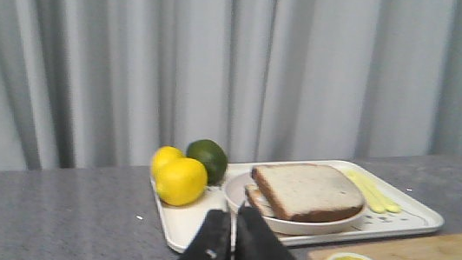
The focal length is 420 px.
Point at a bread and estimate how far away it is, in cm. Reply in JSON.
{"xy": [303, 192], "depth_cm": 55.6}
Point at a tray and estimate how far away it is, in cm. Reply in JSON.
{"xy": [181, 221], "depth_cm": 55.8}
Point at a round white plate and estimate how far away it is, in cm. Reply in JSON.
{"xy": [234, 188], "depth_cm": 64.5}
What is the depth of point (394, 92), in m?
0.915
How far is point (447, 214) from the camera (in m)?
0.629
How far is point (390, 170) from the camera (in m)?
0.804
